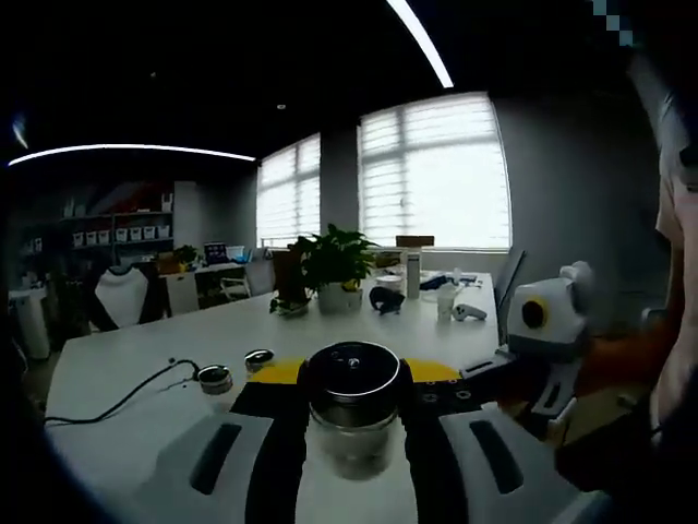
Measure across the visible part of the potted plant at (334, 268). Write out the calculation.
Actual size ≈ 30.8 cm
Edge pixels: (304, 276), (373, 259)
Size in pixels = sqrt((373 - 304)^2 + (276 - 259)^2) = 71 px
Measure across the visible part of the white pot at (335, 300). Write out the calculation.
Actual size ≈ 18.6 cm
Edge pixels: (317, 298), (361, 298)
Size in pixels = 361 - 317 = 44 px
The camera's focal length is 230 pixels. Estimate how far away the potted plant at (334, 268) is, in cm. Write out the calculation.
Depth = focal length * actual size / size in pixels = 230 * 30.8 / 71 = 99.8 cm
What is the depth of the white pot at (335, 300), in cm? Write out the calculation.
Depth = focal length * actual size / size in pixels = 230 * 18.6 / 44 = 97.2 cm
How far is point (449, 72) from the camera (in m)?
1.427
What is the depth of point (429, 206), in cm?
227.4
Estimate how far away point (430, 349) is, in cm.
57.3
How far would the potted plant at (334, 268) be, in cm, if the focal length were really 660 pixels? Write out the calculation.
Depth = focal length * actual size / size in pixels = 660 * 30.8 / 71 = 286.3 cm
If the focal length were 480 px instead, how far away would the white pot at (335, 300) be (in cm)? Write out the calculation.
Depth = focal length * actual size / size in pixels = 480 * 18.6 / 44 = 202.9 cm
